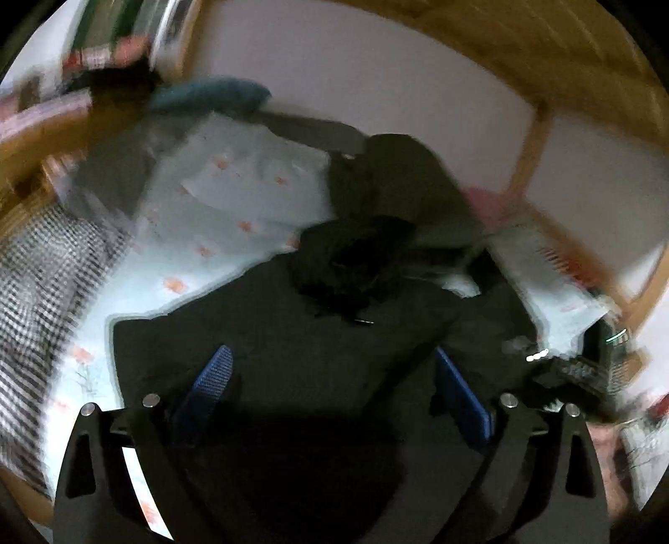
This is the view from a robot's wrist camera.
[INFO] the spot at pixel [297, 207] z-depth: 51.7 cm
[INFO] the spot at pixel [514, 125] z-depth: 103.8 cm
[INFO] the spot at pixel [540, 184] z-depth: 109.8 cm
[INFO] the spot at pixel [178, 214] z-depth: 41.9 cm
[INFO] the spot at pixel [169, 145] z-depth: 46.4 cm
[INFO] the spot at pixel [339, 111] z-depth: 98.5 cm
